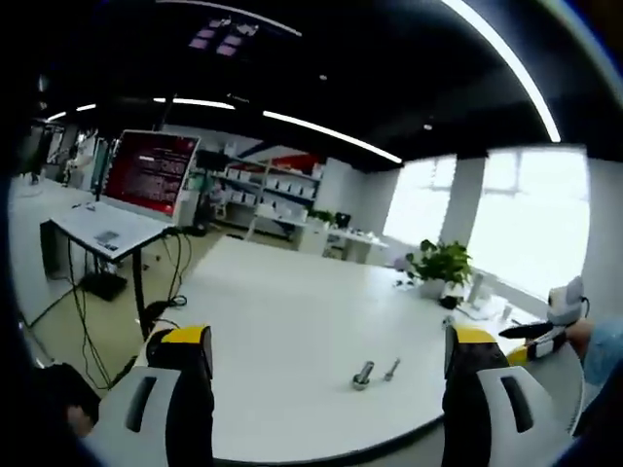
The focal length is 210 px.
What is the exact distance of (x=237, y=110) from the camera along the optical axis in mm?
4360

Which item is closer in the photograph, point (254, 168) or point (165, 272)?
point (165, 272)

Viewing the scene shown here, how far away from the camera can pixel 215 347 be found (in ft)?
1.106

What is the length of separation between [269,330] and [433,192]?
13.140ft

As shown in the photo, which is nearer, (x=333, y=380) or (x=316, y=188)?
(x=333, y=380)

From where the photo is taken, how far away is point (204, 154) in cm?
361.0

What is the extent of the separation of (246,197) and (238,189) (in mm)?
356

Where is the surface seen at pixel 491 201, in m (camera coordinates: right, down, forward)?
(2.369, -0.502, 2.207)

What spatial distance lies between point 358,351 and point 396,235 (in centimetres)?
420.7

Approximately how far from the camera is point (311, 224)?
3618 millimetres

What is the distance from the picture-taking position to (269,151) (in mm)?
5791

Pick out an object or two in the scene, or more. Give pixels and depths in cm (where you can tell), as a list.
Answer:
- stud [361,376]: 33.5 cm
- desk [109,226]
- bolt [389,375]: 37.3 cm

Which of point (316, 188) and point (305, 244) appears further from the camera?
point (316, 188)

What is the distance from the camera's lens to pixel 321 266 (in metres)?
1.189

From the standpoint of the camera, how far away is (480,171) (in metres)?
2.447

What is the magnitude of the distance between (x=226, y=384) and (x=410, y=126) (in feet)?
14.791

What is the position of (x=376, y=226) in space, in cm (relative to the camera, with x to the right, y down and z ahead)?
(132.0, -28.1, 522.7)

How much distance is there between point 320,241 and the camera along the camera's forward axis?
342.6 centimetres
